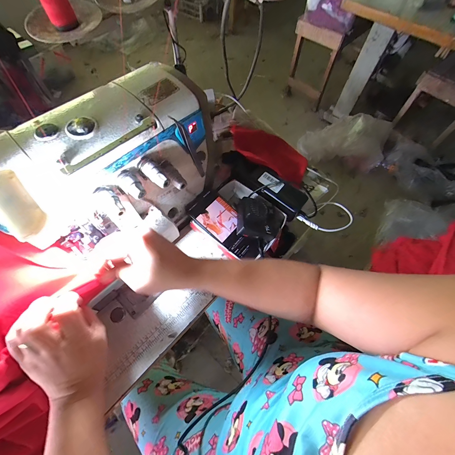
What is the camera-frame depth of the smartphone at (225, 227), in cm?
45.3
